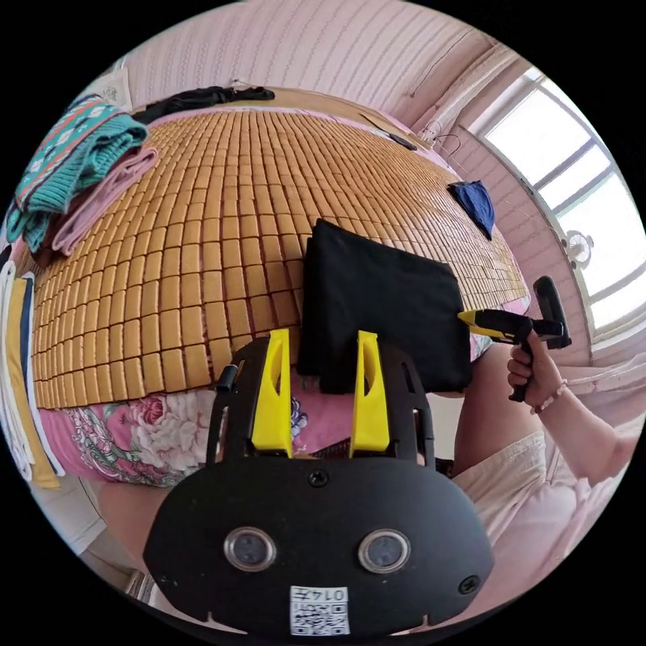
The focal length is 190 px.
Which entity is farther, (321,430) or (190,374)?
(321,430)

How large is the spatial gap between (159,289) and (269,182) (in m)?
0.251

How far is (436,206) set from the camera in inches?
18.43

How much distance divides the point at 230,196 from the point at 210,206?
0.037m

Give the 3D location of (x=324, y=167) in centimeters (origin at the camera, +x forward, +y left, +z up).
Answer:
(33.6, 0.2, 36.8)

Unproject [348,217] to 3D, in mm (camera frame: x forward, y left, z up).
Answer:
(294, -40, 194)

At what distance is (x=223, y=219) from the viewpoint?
0.213m

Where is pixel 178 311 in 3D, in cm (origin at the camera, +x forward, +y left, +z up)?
(16.7, 15.7, 2.0)

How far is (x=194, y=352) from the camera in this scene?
163 mm

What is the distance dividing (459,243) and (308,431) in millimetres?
588

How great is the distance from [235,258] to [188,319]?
92 millimetres

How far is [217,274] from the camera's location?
19.4 centimetres

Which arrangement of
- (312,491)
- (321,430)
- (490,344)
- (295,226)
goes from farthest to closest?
(490,344)
(295,226)
(321,430)
(312,491)

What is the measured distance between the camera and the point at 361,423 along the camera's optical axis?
0.223 feet

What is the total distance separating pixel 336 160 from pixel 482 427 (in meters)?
0.682

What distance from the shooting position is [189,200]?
203 millimetres

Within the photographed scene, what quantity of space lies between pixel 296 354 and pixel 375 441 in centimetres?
14.6

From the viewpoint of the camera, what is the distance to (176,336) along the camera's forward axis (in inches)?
6.29

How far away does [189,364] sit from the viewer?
0.519ft

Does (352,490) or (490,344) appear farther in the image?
(490,344)

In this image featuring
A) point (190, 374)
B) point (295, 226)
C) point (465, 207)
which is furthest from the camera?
point (465, 207)

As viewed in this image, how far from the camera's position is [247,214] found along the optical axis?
0.228 m

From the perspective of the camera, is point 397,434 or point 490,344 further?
point 490,344
